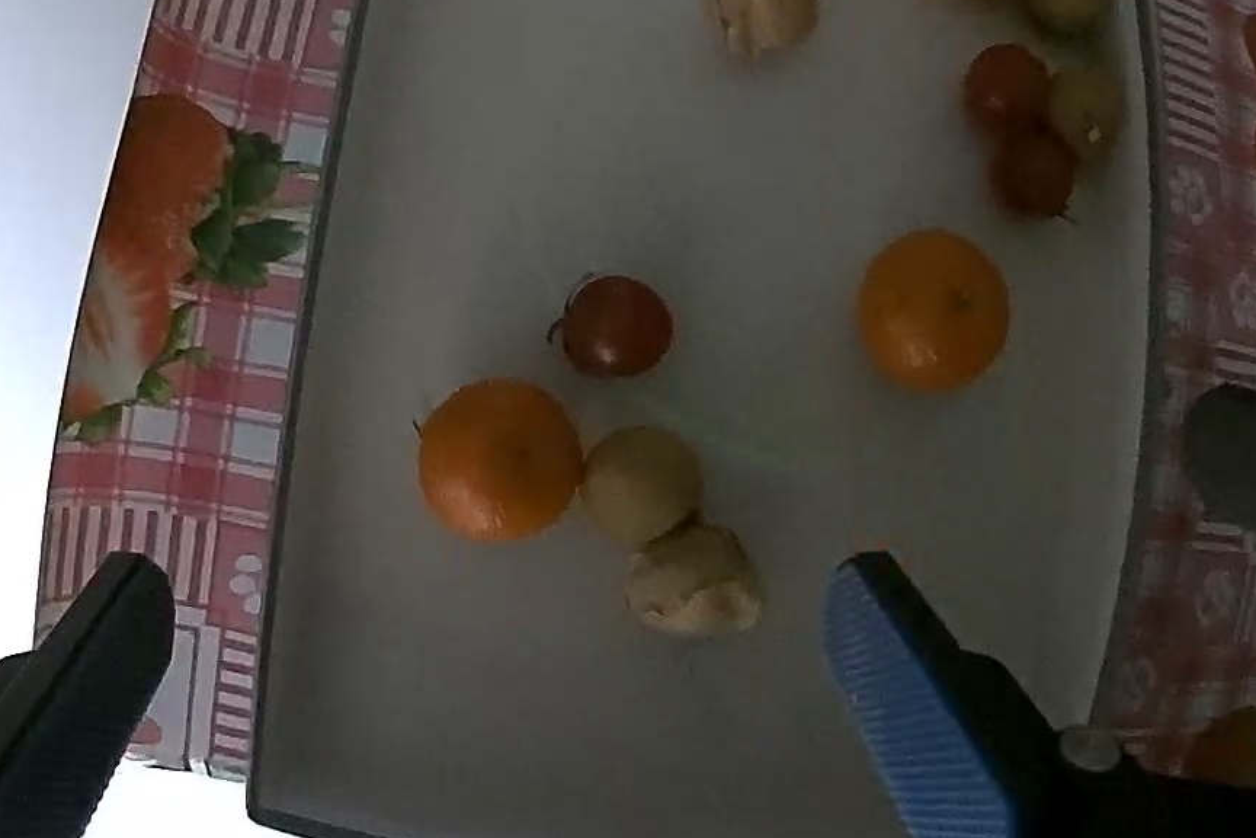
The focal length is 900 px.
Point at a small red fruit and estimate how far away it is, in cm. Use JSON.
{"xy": [609, 330], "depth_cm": 19.8}
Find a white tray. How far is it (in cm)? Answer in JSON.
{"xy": [545, 120], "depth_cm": 22.1}
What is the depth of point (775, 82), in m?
0.219
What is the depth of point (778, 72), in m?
0.219
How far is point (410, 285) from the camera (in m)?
0.219
